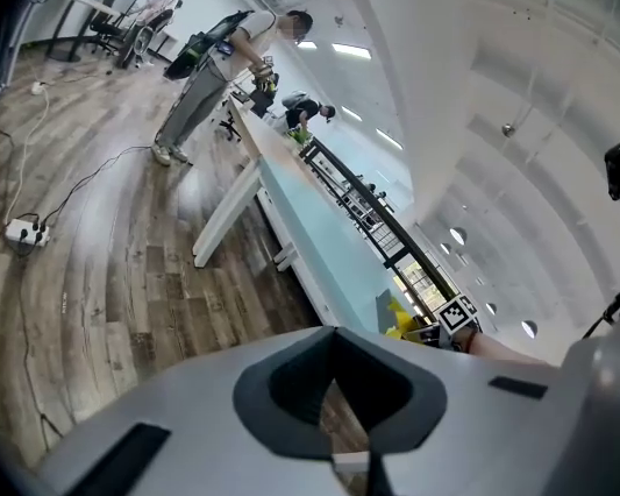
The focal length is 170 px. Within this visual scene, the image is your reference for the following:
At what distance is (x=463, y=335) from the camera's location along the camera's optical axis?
0.937ft

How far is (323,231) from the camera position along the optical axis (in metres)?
0.619

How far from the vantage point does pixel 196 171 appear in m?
1.535

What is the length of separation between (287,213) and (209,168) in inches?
69.74

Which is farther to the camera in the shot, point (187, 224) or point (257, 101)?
point (257, 101)

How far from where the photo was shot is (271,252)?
1.654 meters

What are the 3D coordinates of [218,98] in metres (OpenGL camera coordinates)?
(-0.784, 1.193, -1.105)

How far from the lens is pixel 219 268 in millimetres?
1102

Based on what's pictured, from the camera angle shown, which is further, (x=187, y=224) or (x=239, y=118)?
(x=187, y=224)

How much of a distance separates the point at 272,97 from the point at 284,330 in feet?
11.950

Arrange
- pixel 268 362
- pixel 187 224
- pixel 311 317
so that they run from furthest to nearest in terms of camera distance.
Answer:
pixel 311 317, pixel 187 224, pixel 268 362

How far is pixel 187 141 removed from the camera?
5.574ft

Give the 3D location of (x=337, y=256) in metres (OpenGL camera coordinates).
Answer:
(0.087, -0.028, -0.547)

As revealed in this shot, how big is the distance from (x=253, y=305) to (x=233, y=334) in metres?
0.253

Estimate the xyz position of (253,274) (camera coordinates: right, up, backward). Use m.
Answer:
(-0.425, -0.194, -1.296)

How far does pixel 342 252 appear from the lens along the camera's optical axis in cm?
62.0

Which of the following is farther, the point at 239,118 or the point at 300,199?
the point at 239,118

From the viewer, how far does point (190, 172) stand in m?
1.459

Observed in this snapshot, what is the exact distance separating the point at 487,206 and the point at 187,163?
17.591 ft

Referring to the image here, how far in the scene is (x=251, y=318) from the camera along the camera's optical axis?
1.035m

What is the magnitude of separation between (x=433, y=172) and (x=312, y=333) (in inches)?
184.10

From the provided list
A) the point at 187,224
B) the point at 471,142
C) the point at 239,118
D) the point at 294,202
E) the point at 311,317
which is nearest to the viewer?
the point at 294,202

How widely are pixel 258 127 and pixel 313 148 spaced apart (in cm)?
89.0
